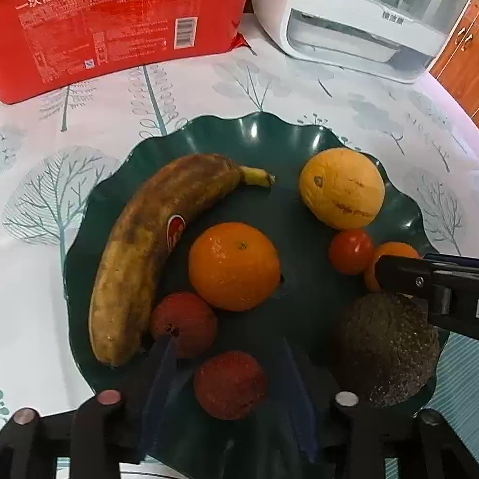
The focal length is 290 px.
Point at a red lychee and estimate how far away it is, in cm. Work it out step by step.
Position in the image: (183, 322)
Edges: (159, 303), (211, 344)
Apparent size = √((211 - 159)² + (344 - 303)²) = 66 px
Actual size ≈ 3.2 cm
Depth = focal length × actual size / apparent size = 290 × 3.2 / 66 = 14.1 cm
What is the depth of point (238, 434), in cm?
13.6
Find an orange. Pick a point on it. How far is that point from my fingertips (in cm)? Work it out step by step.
Where the fingertips would meet: at (223, 344), depth ≈ 13.1 cm
Orange: at (233, 267), depth ≈ 13.6 cm
Ahead = object depth - fingertip depth = 13.6 - 13.1 = 0.5 cm
Right of the fingertips ≈ 0.5 cm
Down from the fingertips ≈ -3.5 cm
Distance = √(ahead² + right² + down²) = √(0.5² + 0.5² + (-3.5)²) = 3.6 cm
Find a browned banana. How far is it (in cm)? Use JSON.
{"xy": [149, 250], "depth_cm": 13.6}
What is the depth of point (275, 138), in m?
0.200
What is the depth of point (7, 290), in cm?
15.7
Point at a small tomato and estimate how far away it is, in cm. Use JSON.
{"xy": [351, 251], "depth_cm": 16.1}
